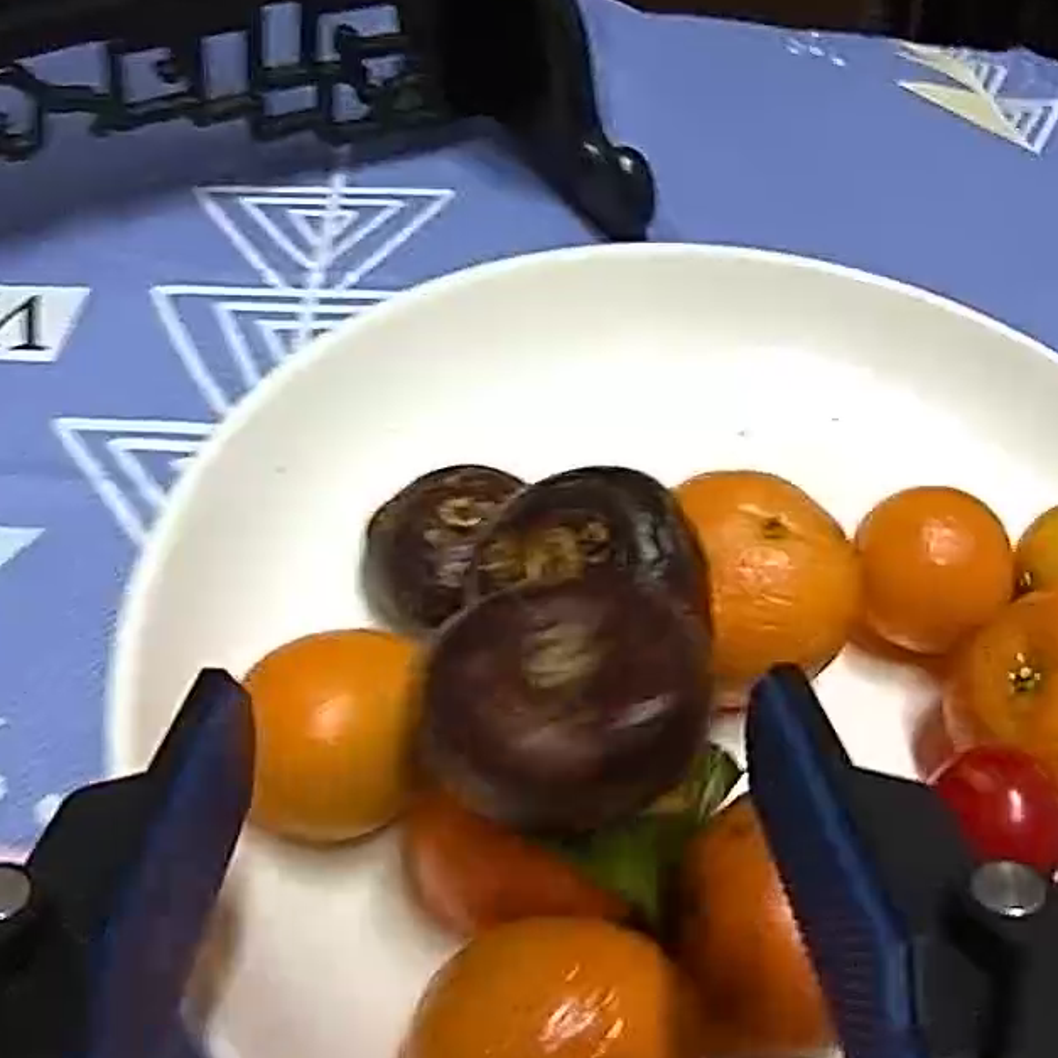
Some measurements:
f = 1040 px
Query: If this photo were rotated 360 degrees, which side would the red tomato near (1004, 797) be on, left or right?
Result: right
Query: If you flipped this picture across its vertical axis, on which side of the dark brown fruit near (564, 712) would the red tomato near (1004, 797) be: left or right?
Result: left
